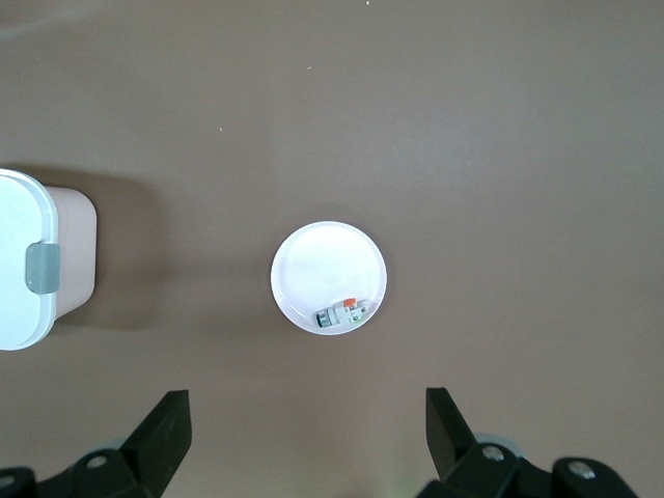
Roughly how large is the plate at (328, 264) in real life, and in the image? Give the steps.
Physical span ≈ 18.5 cm
Edges: (271, 278), (386, 278)
Span in the image = 386 - 271 = 115 px
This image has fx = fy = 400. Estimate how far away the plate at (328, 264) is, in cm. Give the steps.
Distance from the camera = focal length * physical span / span in the image = 400 * 18.5 / 115 = 64.3 cm
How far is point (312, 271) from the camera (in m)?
0.66
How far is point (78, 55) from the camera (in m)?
0.63
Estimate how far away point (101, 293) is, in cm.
67.4
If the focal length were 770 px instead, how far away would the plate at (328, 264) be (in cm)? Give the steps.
Distance from the camera = focal length * physical span / span in the image = 770 * 18.5 / 115 = 123.9 cm
